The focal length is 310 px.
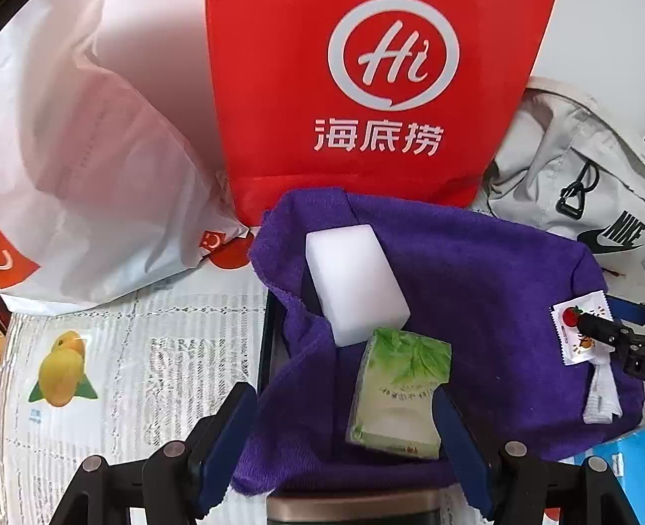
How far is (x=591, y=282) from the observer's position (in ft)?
0.76

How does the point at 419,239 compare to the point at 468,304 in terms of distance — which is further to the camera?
the point at 419,239

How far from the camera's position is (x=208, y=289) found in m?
0.23

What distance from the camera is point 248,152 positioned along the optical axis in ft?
0.70

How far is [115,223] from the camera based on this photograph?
15.5cm

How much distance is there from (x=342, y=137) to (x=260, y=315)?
14.2 cm

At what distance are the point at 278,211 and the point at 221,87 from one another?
10.1 cm

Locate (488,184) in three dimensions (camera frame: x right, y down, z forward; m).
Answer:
(0.186, -0.095, 0.306)

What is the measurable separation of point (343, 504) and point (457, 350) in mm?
147

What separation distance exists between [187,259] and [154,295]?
0.137 feet

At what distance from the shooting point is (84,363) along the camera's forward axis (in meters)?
0.18

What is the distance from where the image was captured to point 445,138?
213 mm

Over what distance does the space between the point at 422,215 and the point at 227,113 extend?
6.79 inches

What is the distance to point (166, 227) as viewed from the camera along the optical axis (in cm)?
19.7

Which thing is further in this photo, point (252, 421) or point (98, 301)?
point (98, 301)

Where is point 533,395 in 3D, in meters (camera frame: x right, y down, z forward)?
(0.165, 0.099, 0.182)

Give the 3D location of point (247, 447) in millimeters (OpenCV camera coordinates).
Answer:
(-39, 90, 129)

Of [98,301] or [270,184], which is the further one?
[270,184]

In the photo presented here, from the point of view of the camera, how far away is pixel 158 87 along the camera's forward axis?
0.18 metres

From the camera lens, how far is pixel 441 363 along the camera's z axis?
17.2 cm

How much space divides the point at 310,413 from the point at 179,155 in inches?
7.62

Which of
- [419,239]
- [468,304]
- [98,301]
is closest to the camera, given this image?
[98,301]

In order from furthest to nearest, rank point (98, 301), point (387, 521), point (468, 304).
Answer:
point (468, 304), point (98, 301), point (387, 521)
